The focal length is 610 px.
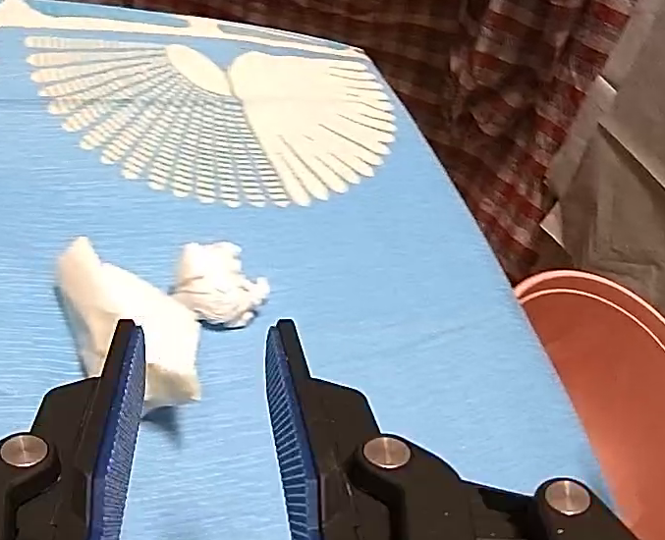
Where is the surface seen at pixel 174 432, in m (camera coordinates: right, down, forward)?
(-0.063, 0.069, 0.241)

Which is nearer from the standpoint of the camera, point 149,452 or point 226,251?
point 149,452

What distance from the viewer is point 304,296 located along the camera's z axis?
31.3cm

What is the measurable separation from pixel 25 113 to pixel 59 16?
9.2cm

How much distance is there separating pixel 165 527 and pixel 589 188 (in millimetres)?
517

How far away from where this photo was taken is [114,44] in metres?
0.374

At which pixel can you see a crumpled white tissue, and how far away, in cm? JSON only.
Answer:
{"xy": [220, 286], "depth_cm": 27.4}

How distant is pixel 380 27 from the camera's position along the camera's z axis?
0.675 meters

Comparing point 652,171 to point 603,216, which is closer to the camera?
point 652,171

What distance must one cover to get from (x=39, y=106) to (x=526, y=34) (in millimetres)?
470

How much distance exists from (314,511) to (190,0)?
757 millimetres

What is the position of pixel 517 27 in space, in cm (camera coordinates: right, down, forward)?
(19.7, -23.6, 56.3)

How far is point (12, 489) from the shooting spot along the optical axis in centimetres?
6.6

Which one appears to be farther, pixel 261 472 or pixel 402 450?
pixel 261 472

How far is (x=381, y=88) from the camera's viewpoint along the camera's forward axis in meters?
0.467

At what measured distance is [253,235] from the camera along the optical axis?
33.0 centimetres

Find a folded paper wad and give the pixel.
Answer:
[158,341]

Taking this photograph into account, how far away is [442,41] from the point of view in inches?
26.34

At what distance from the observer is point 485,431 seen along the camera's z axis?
287 millimetres
